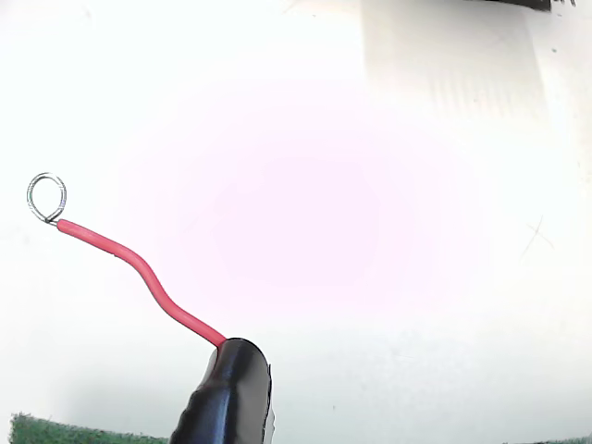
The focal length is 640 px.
How far off is the surface at (x=357, y=323) from whoever took this picture? 23.5 cm.
Which sits further from the lens, the surface at (x=338, y=122) or the surface at (x=27, y=388)? The surface at (x=338, y=122).
What depth does the camera see the surface at (x=432, y=198) at? 25.9 cm.
How far does the surface at (x=286, y=313) lie from the point of view of this shot? 23.6 cm.
What's the depth of the surface at (x=332, y=338) in this frame? 23.3 cm.
Depth reading at the surface at (x=256, y=72)? 28.6 cm.
